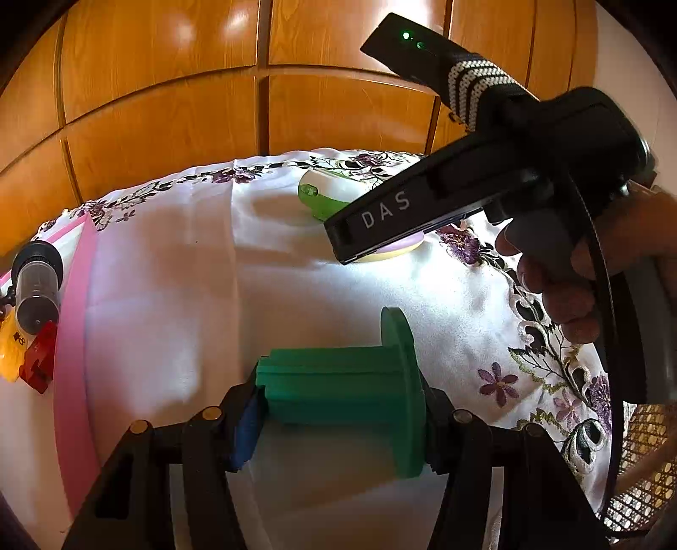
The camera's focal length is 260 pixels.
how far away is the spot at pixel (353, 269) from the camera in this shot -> 18 cm.
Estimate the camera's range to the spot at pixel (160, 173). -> 35 cm.
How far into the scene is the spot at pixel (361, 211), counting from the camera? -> 10 cm.
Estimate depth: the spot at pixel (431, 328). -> 15 cm.
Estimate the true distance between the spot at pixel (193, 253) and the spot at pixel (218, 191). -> 12 cm.
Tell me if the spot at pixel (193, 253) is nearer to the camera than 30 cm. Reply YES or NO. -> YES.
